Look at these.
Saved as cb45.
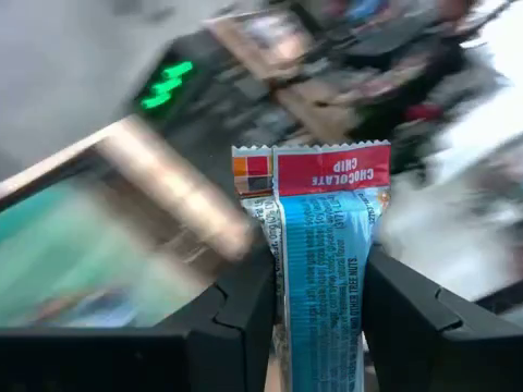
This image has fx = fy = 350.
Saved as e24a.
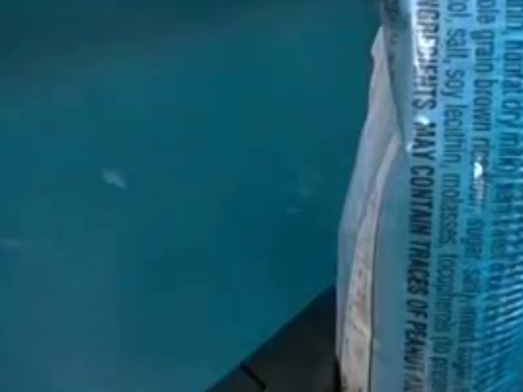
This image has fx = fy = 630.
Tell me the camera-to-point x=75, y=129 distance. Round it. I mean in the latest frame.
16 cm
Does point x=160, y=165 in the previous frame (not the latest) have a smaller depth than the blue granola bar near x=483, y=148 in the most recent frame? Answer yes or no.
No
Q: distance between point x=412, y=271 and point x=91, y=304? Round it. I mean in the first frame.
47 cm
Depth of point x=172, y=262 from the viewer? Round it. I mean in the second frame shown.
15 cm
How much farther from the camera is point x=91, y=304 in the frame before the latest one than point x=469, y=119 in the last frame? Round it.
40 cm
